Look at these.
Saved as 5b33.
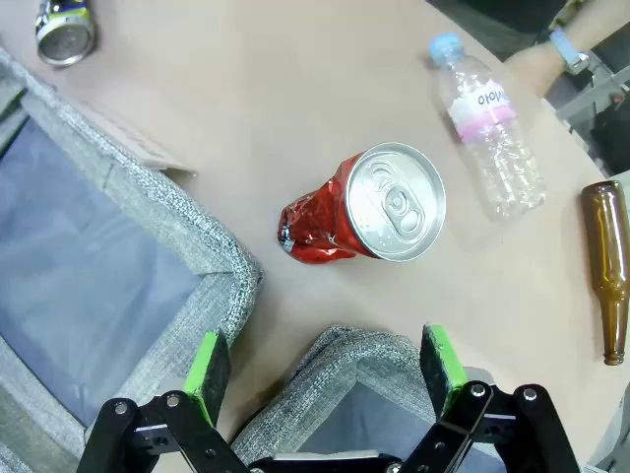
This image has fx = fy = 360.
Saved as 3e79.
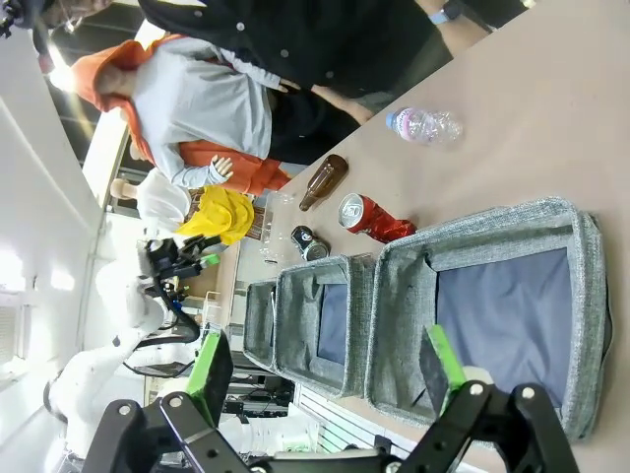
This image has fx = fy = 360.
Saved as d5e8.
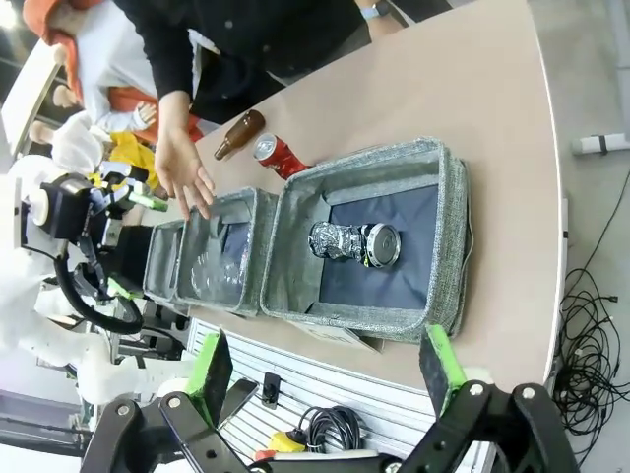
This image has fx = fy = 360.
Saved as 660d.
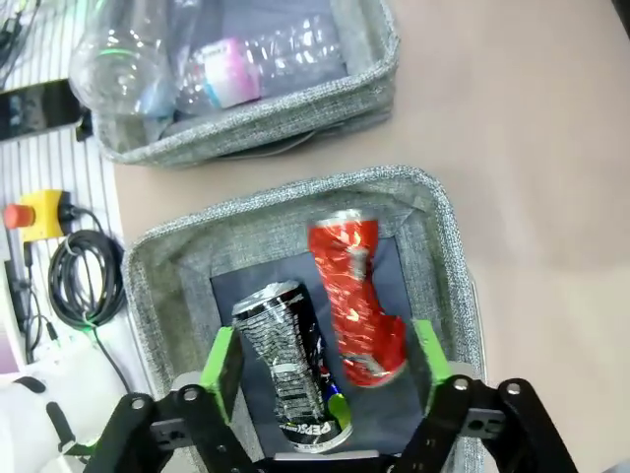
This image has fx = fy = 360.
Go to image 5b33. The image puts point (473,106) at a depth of 0.252 m.
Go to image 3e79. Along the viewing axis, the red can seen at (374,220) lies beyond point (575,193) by 0.198 m.
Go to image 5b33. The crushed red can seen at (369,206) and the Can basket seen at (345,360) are 0.080 m apart.
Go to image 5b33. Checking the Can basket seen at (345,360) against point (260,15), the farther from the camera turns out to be point (260,15).
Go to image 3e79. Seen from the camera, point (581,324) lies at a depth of 0.211 m.
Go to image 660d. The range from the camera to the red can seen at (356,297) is 0.222 m.
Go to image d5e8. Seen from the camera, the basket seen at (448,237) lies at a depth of 0.354 m.
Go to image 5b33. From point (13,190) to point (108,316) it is 0.144 m.
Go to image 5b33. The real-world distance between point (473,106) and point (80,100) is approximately 0.336 m.
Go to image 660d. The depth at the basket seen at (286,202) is 0.217 m.
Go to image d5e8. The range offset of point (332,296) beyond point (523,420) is 0.436 m.
